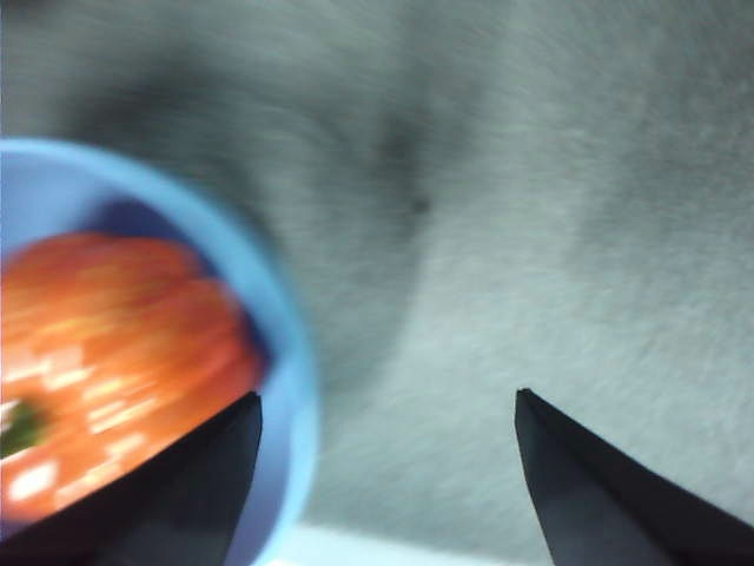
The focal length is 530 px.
> Suppose the orange pumpkin near (126, 350) gets flicked horizontally so it crosses the whole picture before leaving. Does it go left or right?
right
> In the camera image, with column numbers increasing leftward, does the orange pumpkin near (126, 350) have a larger or smaller column number than the gripper?
larger
